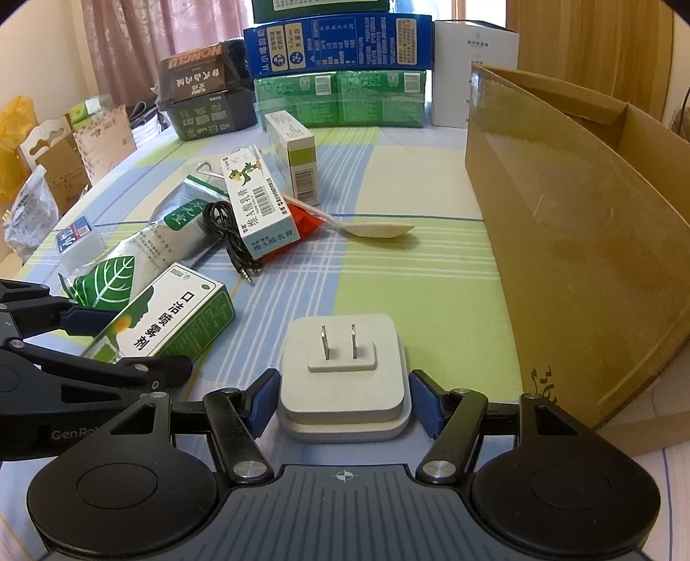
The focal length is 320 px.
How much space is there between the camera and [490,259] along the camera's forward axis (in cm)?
23.6

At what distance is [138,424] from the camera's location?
0.227 feet

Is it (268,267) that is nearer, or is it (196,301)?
(196,301)

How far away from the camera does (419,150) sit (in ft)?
1.256

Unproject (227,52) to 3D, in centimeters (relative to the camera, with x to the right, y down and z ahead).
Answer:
(-16.6, -34.2, 32.8)

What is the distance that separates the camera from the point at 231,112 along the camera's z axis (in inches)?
15.46

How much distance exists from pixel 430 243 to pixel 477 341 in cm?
9.4

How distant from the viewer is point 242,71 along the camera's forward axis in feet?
1.170

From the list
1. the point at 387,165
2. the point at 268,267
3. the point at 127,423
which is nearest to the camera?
the point at 127,423

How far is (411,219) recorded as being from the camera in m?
0.266

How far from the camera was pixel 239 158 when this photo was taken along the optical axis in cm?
24.3

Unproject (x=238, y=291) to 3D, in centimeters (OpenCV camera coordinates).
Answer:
(-7.0, -0.6, 20.0)

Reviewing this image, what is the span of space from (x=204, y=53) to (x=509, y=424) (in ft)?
1.673

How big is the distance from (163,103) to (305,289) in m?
0.416

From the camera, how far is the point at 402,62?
356mm

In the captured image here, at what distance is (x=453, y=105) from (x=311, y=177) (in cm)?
31.2

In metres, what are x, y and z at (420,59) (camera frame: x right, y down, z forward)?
(0.099, -0.332, 0.351)

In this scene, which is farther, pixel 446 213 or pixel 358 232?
pixel 446 213

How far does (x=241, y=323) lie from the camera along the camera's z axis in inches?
7.20

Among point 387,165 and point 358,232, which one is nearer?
point 358,232

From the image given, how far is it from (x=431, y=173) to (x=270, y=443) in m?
0.317

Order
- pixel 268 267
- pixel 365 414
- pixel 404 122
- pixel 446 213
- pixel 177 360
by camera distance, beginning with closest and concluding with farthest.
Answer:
1. pixel 365 414
2. pixel 177 360
3. pixel 268 267
4. pixel 446 213
5. pixel 404 122

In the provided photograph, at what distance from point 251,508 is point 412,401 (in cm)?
9.0
